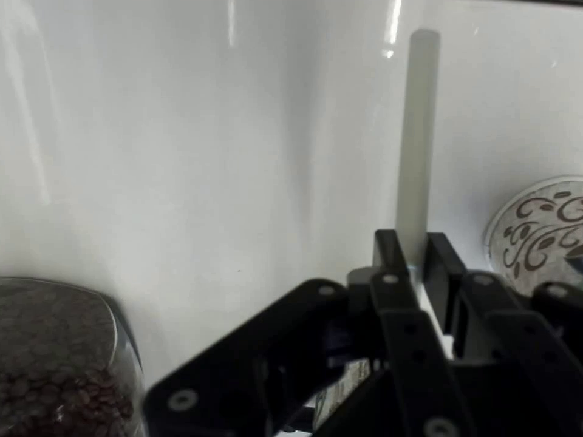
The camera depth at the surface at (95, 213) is 33 centimeters.
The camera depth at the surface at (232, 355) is 10 centimeters.
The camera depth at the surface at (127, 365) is 33 centimeters.
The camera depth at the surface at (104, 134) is 30 centimeters.
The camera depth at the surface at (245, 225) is 30 centimeters.
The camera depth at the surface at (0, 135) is 32 centimeters.
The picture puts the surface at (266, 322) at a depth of 11 centimeters.
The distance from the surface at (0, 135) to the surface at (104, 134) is 8 centimeters.
